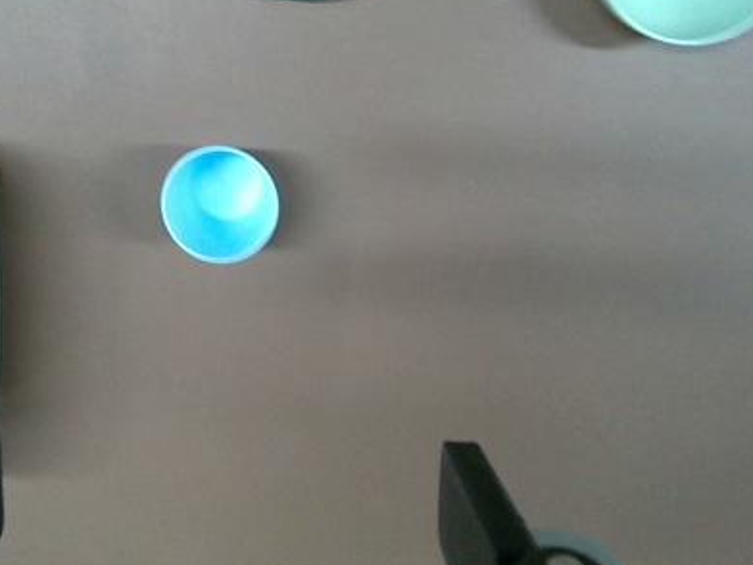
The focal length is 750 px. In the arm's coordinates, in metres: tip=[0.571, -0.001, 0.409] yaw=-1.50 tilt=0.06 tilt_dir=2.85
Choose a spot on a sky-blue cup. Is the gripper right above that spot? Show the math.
Sky-blue cup: pixel (219, 202)
Where the gripper would land: (264, 219)
Error right in the image ≈ -0.035 m
Error up in the image ≈ 0.004 m
Image right, in the arm's axes = (cos(yaw), sin(yaw)) = (cos(-1.50), sin(-1.50)) = (0.071, -0.997)
Image up, in the arm's axes = (-sin(yaw), cos(yaw)) = (0.997, 0.071)
Move = error right × image right + error up × image up = -0.035 × (0.071, -0.997) + 0.004 × (0.997, 0.071) = (0.002, 0.035) m
Target = tip + move = (0.571, -0.001) + (0.002, 0.035) = (0.573, 0.034) m
Length of the move = √(0.002² + 0.035²) = 0.035 m
Lined up (within 0.02 m)? 0.035 ≥ 0.02, so no
